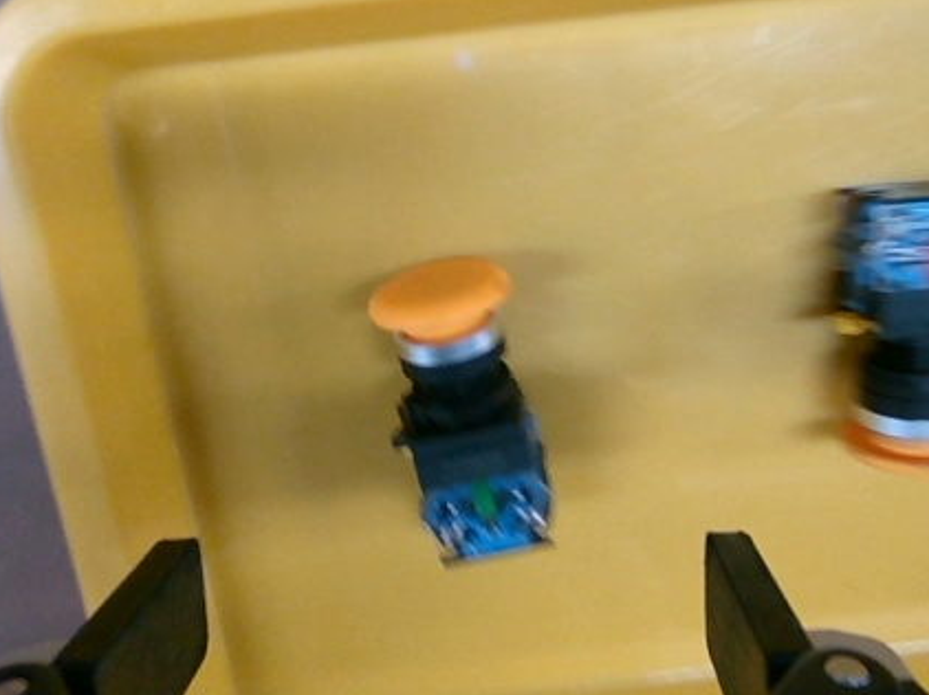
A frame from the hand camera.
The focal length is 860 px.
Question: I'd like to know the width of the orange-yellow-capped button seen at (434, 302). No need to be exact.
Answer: 36 millimetres

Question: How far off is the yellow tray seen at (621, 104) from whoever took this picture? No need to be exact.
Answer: 235 millimetres

